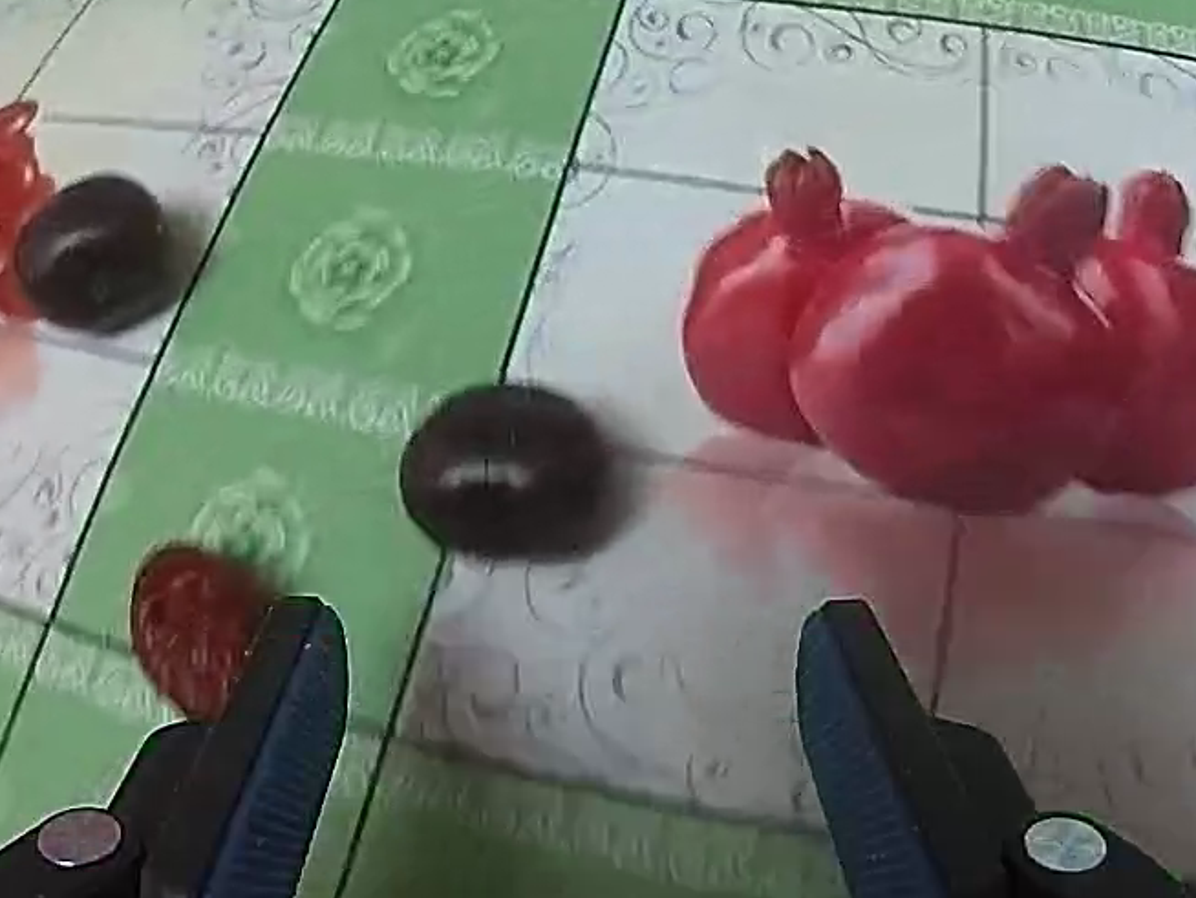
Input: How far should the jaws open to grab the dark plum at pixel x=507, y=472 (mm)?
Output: 23 mm.
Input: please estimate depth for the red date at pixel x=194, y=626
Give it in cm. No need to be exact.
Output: 14 cm.
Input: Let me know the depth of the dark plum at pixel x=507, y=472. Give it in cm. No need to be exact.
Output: 14 cm.
